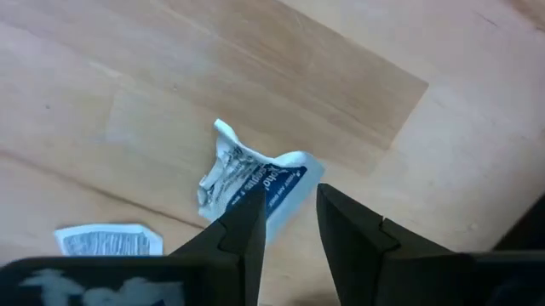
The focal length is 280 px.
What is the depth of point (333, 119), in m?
0.106
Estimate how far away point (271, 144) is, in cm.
10.8
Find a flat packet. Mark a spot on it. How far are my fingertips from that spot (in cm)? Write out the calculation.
Where the fingertips would meet: at (298, 197), depth ~ 10.9 cm
Flat packet: at (107, 240), depth ~ 11.8 cm
Forward = object depth - fingertip depth = 11.8 - 10.9 = 0.9 cm
Right of the fingertips ~ -8.1 cm
Down from the fingertips ~ 2.1 cm
Distance = sqrt(forward**2 + right**2 + down**2) = sqrt(0.9**2 + (-8.1)**2 + 2.1**2) = 8.4 cm
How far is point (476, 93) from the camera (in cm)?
10.6
